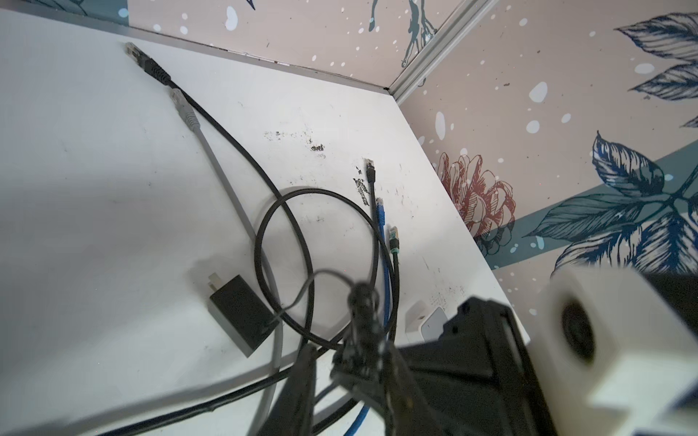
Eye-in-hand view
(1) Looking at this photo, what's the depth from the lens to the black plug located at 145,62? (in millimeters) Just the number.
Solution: 251
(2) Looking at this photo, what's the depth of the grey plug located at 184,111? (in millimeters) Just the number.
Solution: 258
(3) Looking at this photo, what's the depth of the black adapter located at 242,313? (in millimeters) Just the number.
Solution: 197
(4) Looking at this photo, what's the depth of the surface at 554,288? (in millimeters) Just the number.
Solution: 102
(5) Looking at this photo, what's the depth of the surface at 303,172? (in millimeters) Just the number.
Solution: 335
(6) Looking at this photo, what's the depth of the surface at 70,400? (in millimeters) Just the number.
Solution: 143
